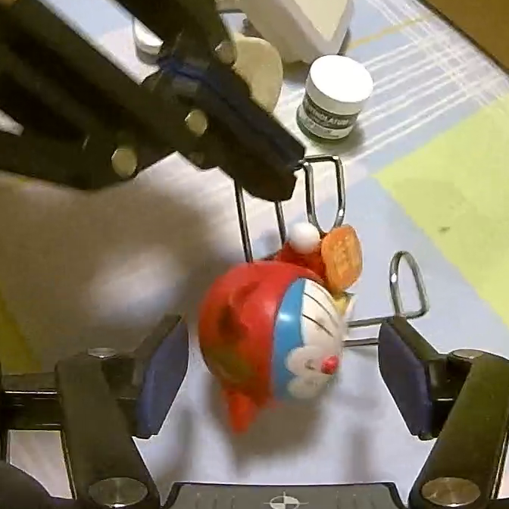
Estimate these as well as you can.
> Panning which way, right or left, would bring the white-lidded jar through the centre of the view before it exits?
right
> If this image were projected onto a see-through screen, is the white-lidded jar on the right or left for viewers behind the screen?
left
